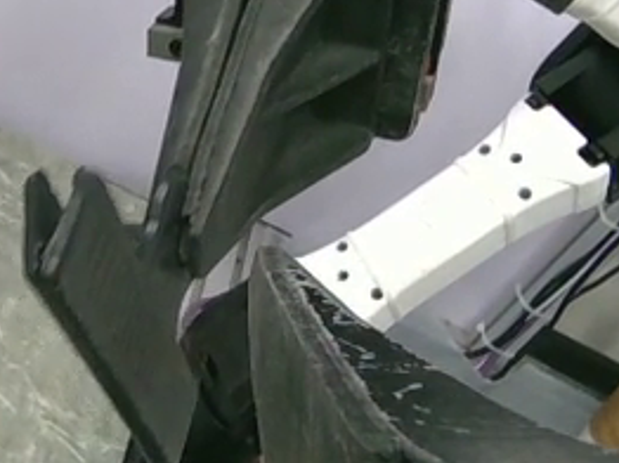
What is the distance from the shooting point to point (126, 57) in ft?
2.564

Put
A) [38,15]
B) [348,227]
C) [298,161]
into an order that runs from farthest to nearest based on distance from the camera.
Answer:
[348,227]
[38,15]
[298,161]

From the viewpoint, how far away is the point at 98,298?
0.489 feet

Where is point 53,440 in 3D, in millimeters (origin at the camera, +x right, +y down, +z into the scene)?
(-164, 134, 586)

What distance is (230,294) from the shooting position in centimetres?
56.9

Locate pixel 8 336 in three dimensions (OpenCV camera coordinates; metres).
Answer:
(-0.208, 0.073, 0.625)

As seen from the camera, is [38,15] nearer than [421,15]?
No

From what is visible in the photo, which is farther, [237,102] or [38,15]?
[38,15]

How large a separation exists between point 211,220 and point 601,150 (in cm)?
38.7

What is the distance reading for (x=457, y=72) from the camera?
2.553ft

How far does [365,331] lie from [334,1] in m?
0.127

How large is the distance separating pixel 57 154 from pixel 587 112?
468 mm

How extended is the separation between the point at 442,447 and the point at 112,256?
0.089 meters

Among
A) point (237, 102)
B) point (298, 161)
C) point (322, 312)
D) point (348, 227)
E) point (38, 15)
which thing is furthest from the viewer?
point (348, 227)

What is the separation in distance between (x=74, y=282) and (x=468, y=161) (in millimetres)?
430

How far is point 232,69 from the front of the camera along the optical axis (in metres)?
0.191

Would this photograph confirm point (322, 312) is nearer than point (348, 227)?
Yes

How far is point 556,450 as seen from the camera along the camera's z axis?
0.255 feet

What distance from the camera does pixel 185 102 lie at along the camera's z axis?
0.190 metres

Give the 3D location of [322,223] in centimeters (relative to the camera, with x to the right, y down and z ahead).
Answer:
(1.0, -0.9, 87.5)

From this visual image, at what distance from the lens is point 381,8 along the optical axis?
0.727 ft

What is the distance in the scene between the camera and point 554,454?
75mm

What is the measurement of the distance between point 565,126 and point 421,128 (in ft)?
0.925
